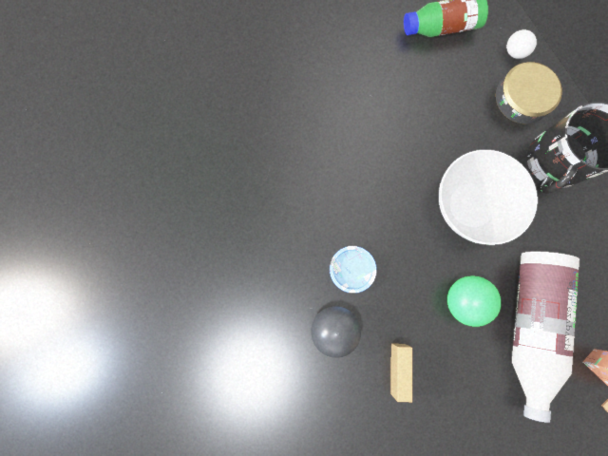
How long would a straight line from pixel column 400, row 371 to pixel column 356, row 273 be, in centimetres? 14.4
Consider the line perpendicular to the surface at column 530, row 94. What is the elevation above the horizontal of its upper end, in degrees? 90
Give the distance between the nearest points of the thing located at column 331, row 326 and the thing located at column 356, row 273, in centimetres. 2.5
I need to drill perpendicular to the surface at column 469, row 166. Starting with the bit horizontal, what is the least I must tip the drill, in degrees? 30
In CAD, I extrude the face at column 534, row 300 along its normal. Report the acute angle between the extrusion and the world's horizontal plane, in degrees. 38
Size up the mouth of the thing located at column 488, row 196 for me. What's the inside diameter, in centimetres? 12.5
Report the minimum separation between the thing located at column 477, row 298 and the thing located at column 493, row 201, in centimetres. 4.5
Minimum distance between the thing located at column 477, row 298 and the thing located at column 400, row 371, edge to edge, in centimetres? 7.3
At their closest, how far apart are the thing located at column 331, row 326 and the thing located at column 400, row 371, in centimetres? 4.8
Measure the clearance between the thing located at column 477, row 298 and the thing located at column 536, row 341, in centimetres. 2.8
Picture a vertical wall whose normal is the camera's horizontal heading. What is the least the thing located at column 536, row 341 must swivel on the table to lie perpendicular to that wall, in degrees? 10
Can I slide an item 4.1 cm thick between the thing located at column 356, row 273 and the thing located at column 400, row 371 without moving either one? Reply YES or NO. YES
